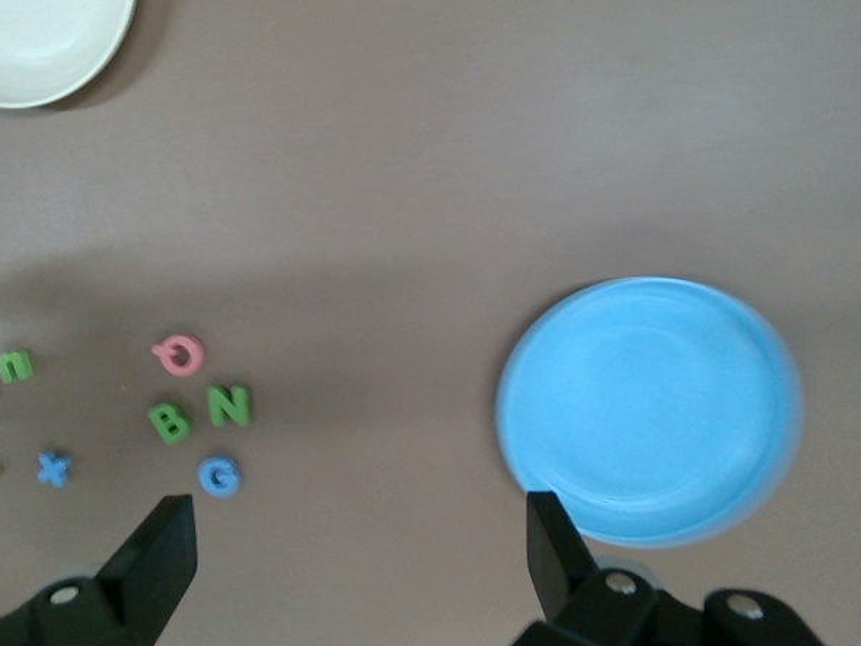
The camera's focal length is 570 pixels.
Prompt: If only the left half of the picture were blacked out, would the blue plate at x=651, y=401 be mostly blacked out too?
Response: No

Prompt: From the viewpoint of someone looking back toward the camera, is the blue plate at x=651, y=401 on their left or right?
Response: Left

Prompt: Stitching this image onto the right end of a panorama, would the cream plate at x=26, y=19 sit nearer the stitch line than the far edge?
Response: Yes

